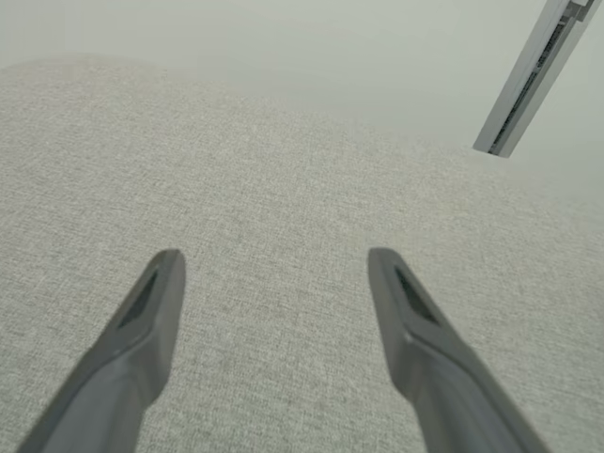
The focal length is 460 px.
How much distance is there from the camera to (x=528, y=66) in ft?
2.284

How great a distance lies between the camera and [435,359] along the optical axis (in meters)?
0.077

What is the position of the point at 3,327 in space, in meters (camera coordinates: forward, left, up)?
(0.187, 0.122, -0.042)

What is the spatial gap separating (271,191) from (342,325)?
0.108 meters

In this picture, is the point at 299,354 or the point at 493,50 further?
the point at 493,50

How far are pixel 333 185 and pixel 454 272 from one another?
9.7 centimetres

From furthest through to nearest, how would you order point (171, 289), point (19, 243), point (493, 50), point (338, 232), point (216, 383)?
point (493, 50), point (338, 232), point (19, 243), point (216, 383), point (171, 289)

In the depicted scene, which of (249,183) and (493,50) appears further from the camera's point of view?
(493,50)

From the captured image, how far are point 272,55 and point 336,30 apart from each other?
0.109 m

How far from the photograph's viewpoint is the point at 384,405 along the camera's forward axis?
0.654ft

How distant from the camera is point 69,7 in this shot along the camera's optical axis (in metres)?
0.730

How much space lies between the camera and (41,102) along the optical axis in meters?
0.342

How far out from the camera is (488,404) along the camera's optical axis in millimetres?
68

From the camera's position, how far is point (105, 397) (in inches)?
2.78

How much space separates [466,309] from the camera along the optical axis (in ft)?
0.827

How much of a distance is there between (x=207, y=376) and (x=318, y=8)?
62.7 cm

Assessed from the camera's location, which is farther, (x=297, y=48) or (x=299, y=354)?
(x=297, y=48)

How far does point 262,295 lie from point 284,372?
4.1 centimetres

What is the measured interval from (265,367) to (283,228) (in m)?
0.092

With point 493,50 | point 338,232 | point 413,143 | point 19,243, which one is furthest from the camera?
point 493,50

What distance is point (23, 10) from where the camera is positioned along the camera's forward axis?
74.4 cm

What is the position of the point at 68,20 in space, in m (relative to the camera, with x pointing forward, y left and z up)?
(0.745, 0.394, 0.347)

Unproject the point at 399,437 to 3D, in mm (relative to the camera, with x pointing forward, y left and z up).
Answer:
(191, -39, -84)
